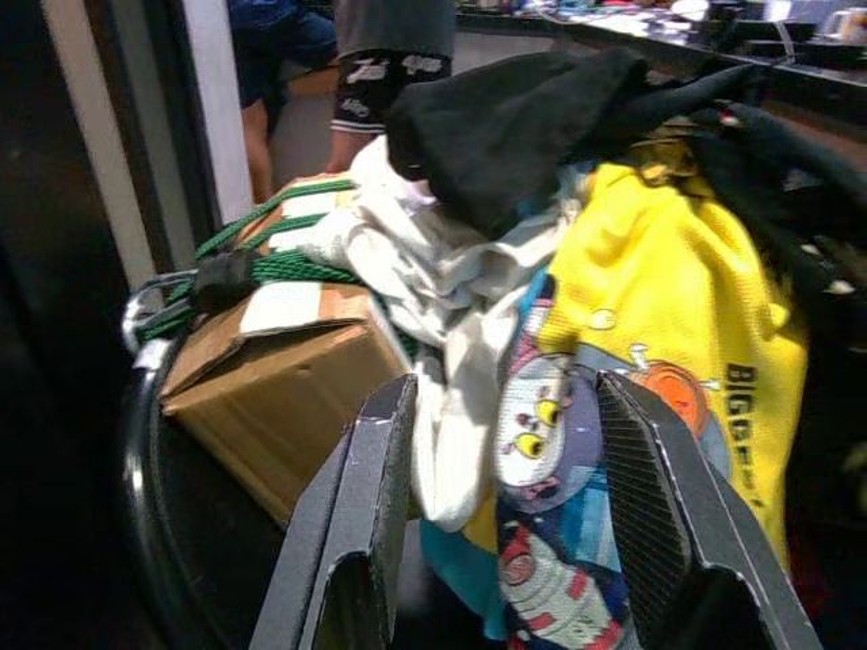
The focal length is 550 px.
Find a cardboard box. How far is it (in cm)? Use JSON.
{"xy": [268, 379], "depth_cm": 25.2}
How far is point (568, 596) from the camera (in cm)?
22.1
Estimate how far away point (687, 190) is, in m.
0.246
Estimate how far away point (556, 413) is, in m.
0.219
